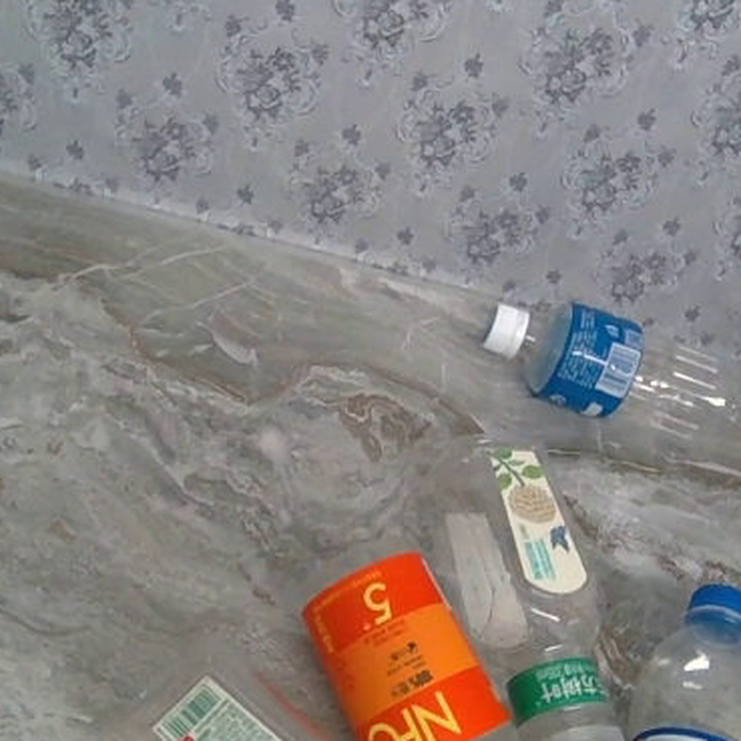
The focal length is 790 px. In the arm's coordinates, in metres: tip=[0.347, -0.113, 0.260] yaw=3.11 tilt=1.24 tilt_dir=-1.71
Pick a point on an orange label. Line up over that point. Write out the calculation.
Orange label: at (408, 679)
Where the gripper would land: below the image
Offset right in the image ≈ 0.074 m
Offset up in the image ≈ 0.092 m
Image right, in the arm's axes = (cos(yaw), sin(yaw)) = (cos(3.11), sin(3.11)) = (-1.000, 0.032)
Image up, in the arm's axes = (-sin(yaw), cos(yaw)) = (-0.032, -1.000)
Move = offset right · image right + offset up · image up = 0.074 · (-1.000, 0.032) + 0.092 · (-0.032, -1.000) = (-0.077, -0.090) m
Goal = tip + move = (0.347, -0.113) + (-0.077, -0.090) = (0.270, -0.203) m
Length of the move = √((-0.077)² + (-0.090)²) = 0.118 m
Lined up to begin with (within 0.02 m)? 0.118 ≥ 0.02, so no
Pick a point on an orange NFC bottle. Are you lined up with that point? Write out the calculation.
Orange NFC bottle: at (426, 713)
Where the gripper would land: below the image
Offset right in the image ≈ 0.081 m
Offset up in the image ≈ 0.081 m
Image right, in the arm's axes = (cos(yaw), sin(yaw)) = (cos(3.11), sin(3.11)) = (-1.000, 0.032)
Image up, in the arm's axes = (-sin(yaw), cos(yaw)) = (-0.032, -1.000)
Move = offset right · image right + offset up · image up = 0.081 · (-1.000, 0.032) + 0.081 · (-0.032, -1.000) = (-0.084, -0.078) m
Goal = tip + move = (0.347, -0.113) + (-0.084, -0.078) = (0.263, -0.191) m
Length of the move = √((-0.084)² + (-0.078)²) = 0.115 m
Lined up (within 0.02 m)? 0.115 ≥ 0.02, so no
